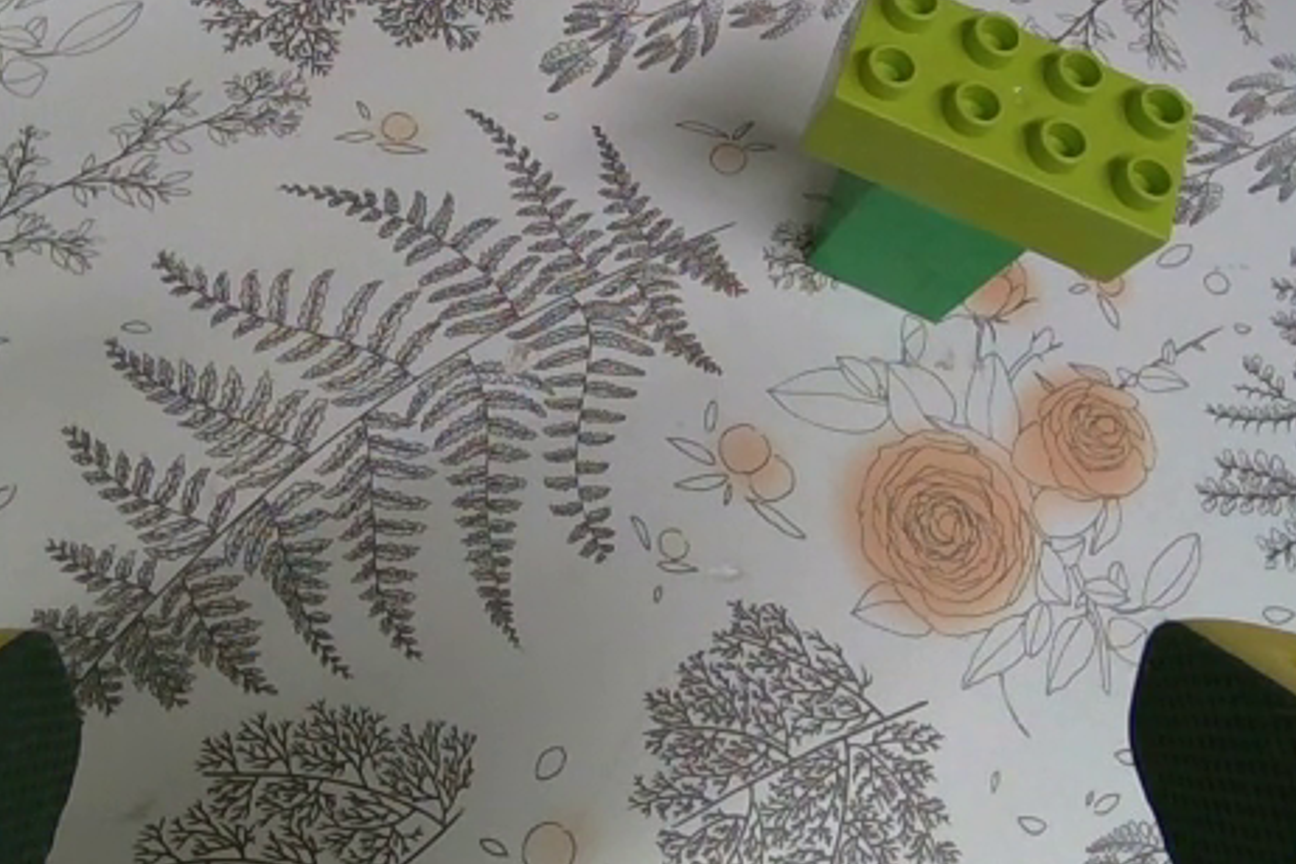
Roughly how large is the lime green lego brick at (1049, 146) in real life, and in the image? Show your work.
Actual size ≈ 6.2 cm
Edges: (837, 55), (1175, 201)
Size in the image = sqrt((1175 - 837)^2 + (201 - 55)^2) = 368 px
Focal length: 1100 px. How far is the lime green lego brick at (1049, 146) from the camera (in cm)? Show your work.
Distance = focal length * actual size / size in the image = 1100 * 6.2 / 368 = 18.5 cm
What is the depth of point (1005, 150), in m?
0.188
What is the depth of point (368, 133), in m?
0.235
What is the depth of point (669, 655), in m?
0.203
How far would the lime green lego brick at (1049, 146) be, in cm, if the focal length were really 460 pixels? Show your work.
Distance = focal length * actual size / size in the image = 460 * 6.2 / 368 = 7.8 cm
